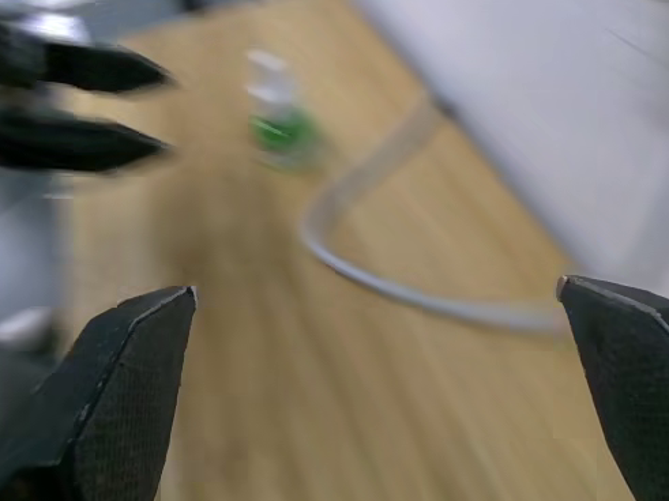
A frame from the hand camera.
How far does the bottle near 277,110 lie from the point of view of this shot?
(A) 423 mm
(B) 200 mm
(A)
How far away does the surface at 448,199 sit from the point where this was shot?
(A) 190 mm
(B) 393 mm
(C) 92 mm
(B)
Estimate how far from the lens the surface at 312,421 is.
(A) 1067 mm
(B) 312 mm
(C) 577 mm
(B)
What distance is the surface at 372,165 from the camera at?
(A) 424 mm
(B) 220 mm
(C) 816 mm
(A)
Does the surface at 248,421 appear closer to the camera than the surface at 487,162 in this picture?
(A) Yes
(B) No
(A)
Estimate how far from the lens the surface at 646,323 is.
(A) 44 mm
(B) 76 mm
(B)
